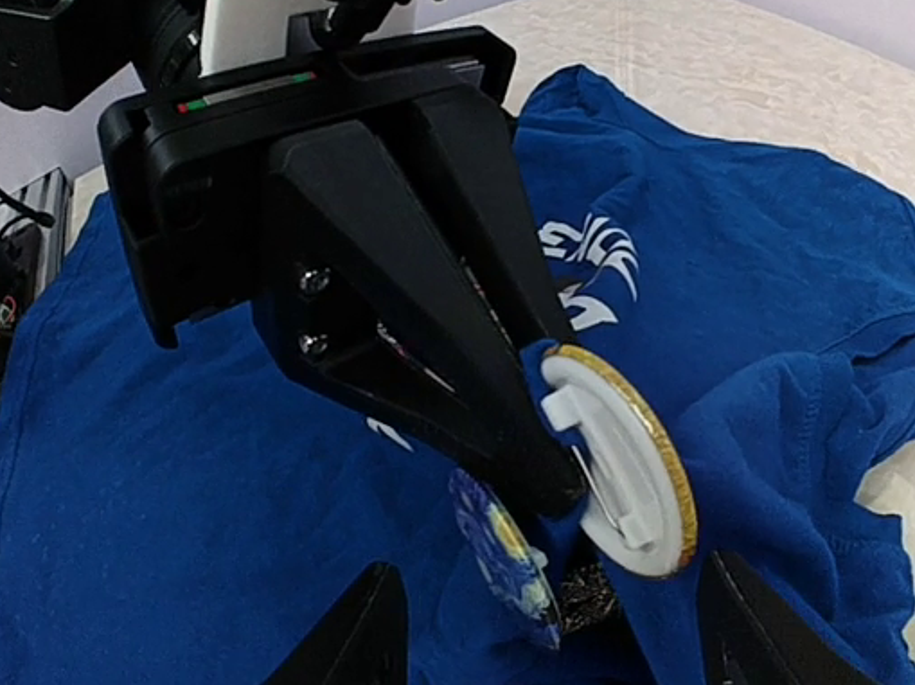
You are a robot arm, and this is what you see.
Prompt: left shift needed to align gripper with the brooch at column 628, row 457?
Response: Nope.

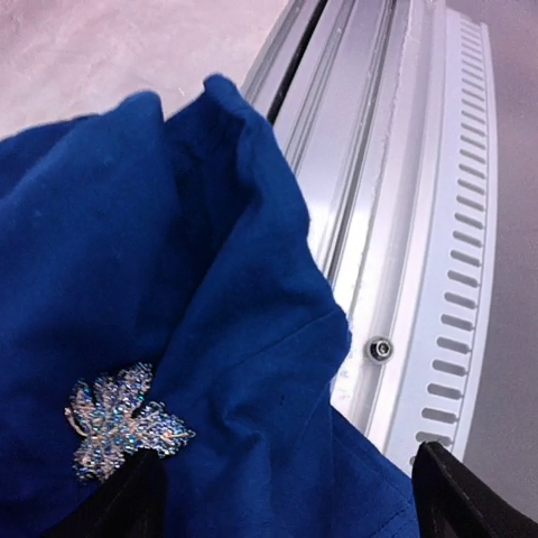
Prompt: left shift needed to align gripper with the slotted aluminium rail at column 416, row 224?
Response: Nope.

